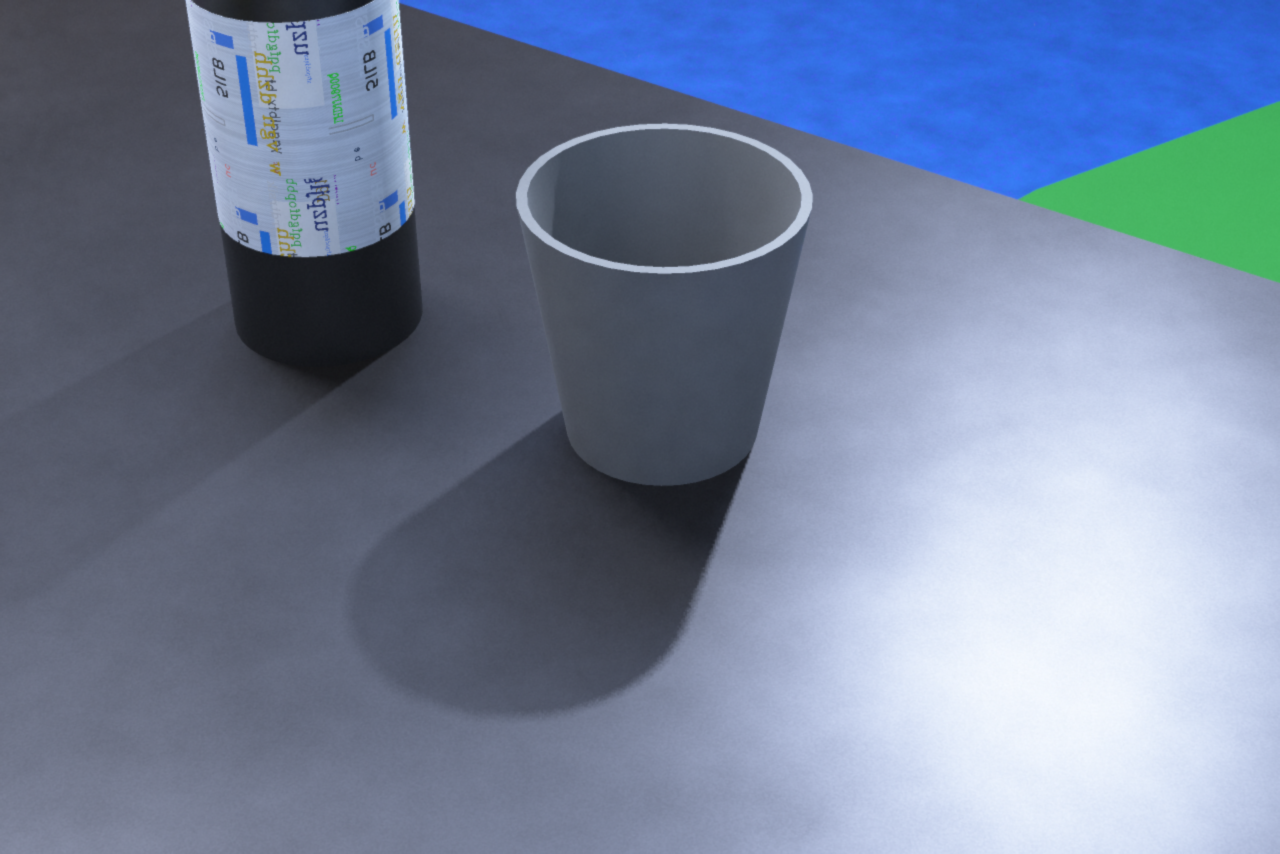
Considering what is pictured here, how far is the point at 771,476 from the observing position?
555 mm

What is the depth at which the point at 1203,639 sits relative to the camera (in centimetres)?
50.1

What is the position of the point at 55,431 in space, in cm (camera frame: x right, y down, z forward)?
(-17.3, 0.1, 57.3)

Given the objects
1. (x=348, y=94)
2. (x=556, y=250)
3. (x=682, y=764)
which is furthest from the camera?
(x=348, y=94)

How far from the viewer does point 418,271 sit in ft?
2.010

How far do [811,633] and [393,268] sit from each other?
181 mm

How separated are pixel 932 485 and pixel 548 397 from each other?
0.119 meters

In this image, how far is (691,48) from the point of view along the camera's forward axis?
2.435m

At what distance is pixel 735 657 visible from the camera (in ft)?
1.626

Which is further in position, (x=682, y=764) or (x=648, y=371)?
(x=648, y=371)

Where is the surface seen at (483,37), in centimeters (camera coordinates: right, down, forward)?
(-6.3, -15.8, 78.5)

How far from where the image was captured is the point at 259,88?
543 mm

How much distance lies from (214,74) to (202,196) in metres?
0.140

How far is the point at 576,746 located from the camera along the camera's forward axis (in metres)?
0.471

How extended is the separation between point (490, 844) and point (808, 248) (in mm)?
277

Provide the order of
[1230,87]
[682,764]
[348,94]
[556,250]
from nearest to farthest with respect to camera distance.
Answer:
[682,764] → [556,250] → [348,94] → [1230,87]

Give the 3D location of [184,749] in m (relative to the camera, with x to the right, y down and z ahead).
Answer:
(-0.111, 0.078, 0.470)

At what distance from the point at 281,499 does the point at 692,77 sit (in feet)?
6.185

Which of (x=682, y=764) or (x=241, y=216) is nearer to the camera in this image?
(x=682, y=764)

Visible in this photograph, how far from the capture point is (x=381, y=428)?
574mm

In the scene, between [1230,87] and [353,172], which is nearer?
[353,172]

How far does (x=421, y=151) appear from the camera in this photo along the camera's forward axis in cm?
70.9

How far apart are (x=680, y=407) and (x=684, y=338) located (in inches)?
1.01
